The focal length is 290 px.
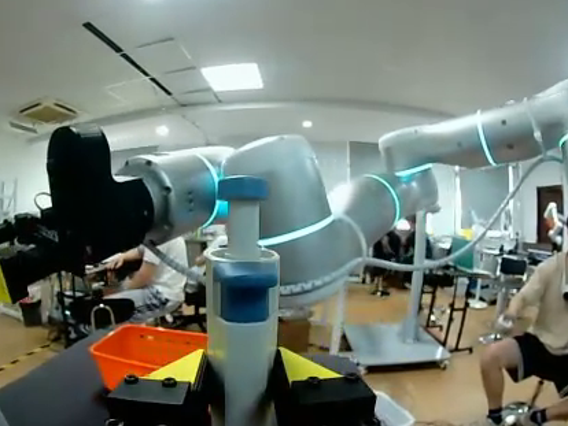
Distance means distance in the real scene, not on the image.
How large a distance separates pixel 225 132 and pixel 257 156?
4.871 metres

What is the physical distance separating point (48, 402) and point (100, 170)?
1.499ft

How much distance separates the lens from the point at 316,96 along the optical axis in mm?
3610

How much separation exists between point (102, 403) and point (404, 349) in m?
2.194

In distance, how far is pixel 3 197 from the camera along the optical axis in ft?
9.795

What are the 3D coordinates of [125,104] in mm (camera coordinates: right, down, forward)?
(-2099, -1560, 3386)

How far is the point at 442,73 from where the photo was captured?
253.2cm

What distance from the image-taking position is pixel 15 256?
10.5 cm

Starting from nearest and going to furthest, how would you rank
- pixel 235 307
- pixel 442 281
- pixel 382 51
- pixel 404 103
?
pixel 235 307
pixel 382 51
pixel 442 281
pixel 404 103

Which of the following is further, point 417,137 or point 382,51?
point 382,51

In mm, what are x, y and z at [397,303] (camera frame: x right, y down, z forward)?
(1574, 1177, 3625)

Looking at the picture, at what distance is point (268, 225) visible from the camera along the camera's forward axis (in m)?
0.272

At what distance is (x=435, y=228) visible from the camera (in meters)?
5.295

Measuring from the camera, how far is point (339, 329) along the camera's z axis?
1.752 metres

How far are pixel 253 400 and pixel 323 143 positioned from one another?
216.77 inches

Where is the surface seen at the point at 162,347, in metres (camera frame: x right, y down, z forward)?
(-0.247, 0.279, 0.520)

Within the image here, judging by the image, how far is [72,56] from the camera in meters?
1.886

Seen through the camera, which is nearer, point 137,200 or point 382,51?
point 137,200

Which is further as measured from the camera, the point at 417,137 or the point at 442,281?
the point at 442,281

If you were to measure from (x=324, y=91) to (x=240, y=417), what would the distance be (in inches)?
147.40

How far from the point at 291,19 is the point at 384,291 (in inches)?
148.93

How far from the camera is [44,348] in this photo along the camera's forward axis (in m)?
1.568

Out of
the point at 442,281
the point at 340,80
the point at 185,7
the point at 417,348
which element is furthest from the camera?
the point at 340,80
